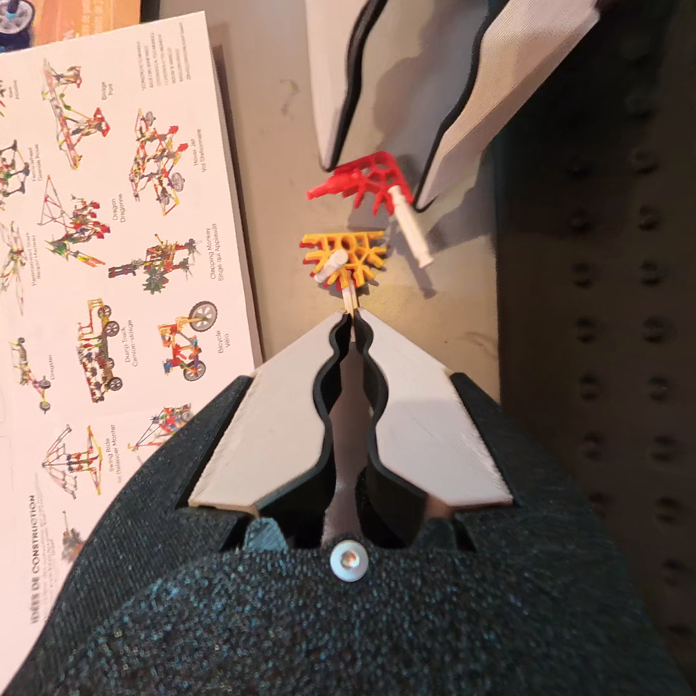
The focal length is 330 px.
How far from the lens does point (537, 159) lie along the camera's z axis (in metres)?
0.135

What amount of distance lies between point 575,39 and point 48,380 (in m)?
0.243

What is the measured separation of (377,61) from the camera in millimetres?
166

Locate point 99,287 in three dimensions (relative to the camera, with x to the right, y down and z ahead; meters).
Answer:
(-0.120, -0.029, 0.165)

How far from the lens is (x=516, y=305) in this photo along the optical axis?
13.8 centimetres

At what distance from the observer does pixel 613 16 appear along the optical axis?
131 millimetres

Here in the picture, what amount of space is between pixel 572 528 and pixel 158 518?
0.075 m

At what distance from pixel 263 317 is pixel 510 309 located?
0.115m

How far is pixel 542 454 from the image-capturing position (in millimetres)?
71

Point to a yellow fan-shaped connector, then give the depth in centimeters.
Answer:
(363, 254), 15.0 centimeters

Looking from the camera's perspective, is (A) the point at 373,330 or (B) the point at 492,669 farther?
(A) the point at 373,330

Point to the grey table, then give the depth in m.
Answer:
[454, 316], 0.153 m

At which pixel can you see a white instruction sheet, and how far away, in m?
(101, 230), 0.166 m

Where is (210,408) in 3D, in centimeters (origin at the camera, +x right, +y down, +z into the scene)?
(-3.5, 1.5, 8.6)

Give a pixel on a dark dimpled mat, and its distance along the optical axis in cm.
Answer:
(647, 337), 12.2 cm

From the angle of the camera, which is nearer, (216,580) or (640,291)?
(216,580)

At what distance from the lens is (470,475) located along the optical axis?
0.068 meters

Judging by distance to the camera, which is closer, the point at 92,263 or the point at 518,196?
the point at 518,196

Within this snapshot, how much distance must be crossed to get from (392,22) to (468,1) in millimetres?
38

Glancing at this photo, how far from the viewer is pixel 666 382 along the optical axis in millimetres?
120

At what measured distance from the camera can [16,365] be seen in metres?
0.177
